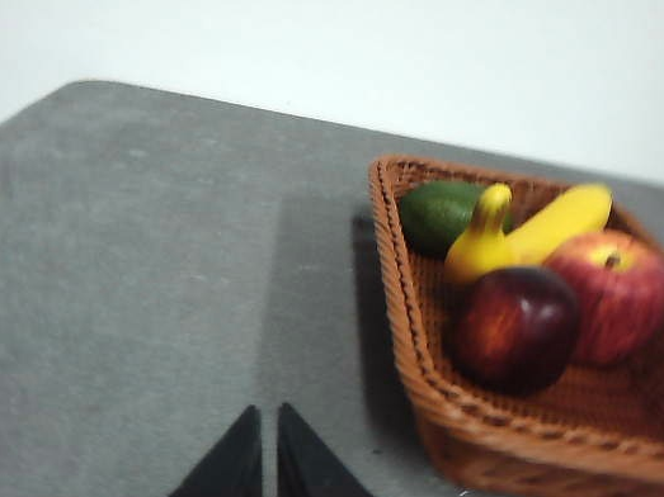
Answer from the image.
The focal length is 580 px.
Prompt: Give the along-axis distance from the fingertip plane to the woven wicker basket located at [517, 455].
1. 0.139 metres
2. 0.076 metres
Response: 2. 0.076 metres

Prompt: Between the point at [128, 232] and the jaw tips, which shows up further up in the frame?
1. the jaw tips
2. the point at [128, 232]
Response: 2. the point at [128, 232]

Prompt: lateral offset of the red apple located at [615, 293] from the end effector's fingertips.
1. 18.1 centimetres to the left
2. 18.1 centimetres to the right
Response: 2. 18.1 centimetres to the right

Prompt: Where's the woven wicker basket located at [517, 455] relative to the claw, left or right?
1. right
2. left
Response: 1. right

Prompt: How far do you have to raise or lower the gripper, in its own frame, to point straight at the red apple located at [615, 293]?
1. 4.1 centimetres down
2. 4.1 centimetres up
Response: 1. 4.1 centimetres down

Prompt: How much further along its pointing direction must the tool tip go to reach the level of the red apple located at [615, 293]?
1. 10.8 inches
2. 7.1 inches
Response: 2. 7.1 inches

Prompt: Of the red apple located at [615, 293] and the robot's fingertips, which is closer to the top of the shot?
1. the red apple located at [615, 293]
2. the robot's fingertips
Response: 1. the red apple located at [615, 293]

